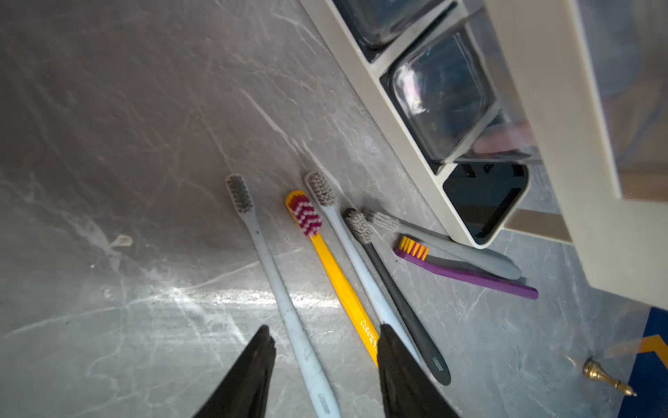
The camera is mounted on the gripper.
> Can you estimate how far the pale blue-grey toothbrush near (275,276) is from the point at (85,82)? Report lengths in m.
Somewhere around 0.123 m.
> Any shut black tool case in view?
No
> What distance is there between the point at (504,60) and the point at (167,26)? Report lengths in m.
Roughly 0.139 m in a straight line.
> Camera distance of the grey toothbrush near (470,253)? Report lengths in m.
Approximately 0.196 m.
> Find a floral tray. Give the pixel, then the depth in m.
I don't see any floral tray in this image.
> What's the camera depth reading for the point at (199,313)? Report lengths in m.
I'd say 0.130 m.
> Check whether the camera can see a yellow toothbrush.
Yes
